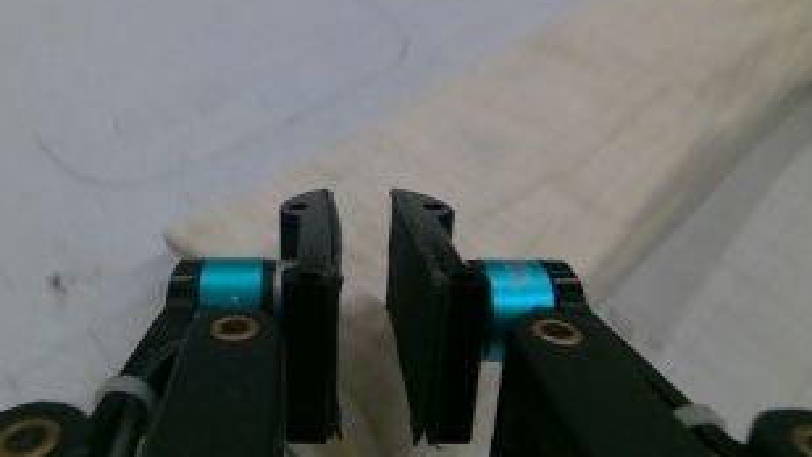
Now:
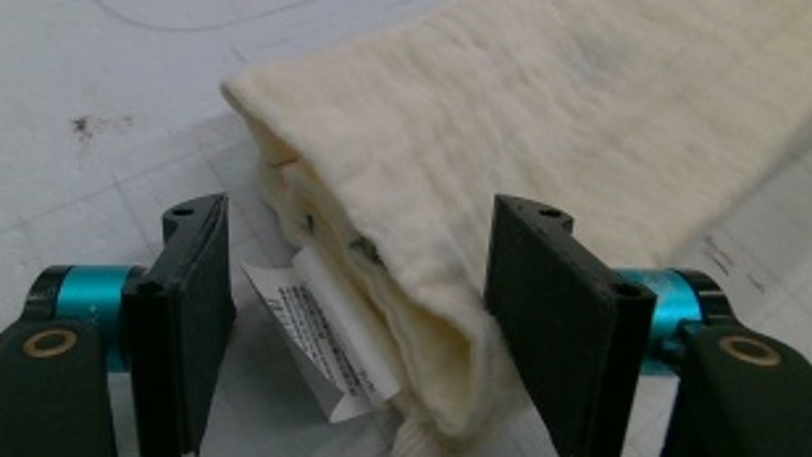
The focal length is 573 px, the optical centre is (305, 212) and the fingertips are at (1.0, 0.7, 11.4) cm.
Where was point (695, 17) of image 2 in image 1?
[557, 118]
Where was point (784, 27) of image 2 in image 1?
[626, 124]
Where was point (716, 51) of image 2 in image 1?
[576, 143]
